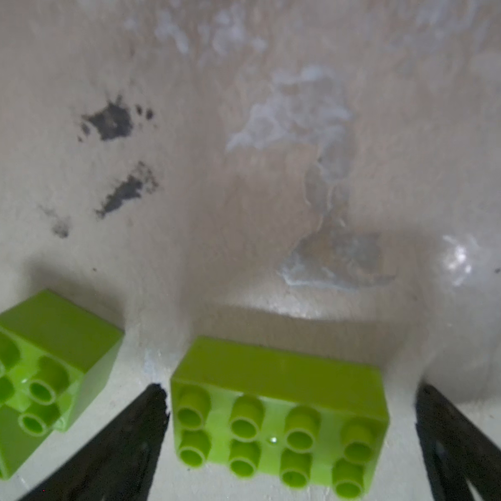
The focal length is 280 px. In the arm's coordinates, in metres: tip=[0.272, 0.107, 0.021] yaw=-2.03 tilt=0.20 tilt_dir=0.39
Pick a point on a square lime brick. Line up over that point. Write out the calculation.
Square lime brick: at (286, 414)
Where the gripper would land: (288, 407)
Error right in the picture ≈ 0.001 m
Error up in the picture ≈ 0.009 m, after correcting for the viewing angle (in raw pixels, the point is below the landing spot)
Picture right, in the arm's axes = (cos(yaw), sin(yaw)) = (cos(-2.03), sin(-2.03)) = (-0.443, -0.896)
Picture up, in the arm's axes = (-sin(yaw), cos(yaw)) = (0.896, -0.443)
Move = error right × picture right + error up × picture up = 0.001 × (-0.443, -0.896) + 0.009 × (0.896, -0.443) = (0.008, -0.005) m
Target = tip + move = (0.272, 0.107) + (0.008, -0.005) = (0.280, 0.102) m
Length of the move = √(0.008² + (-0.005)²) = 0.009 m
Already lined up (within 0.02 m)? 0.009 < 0.02, so yes
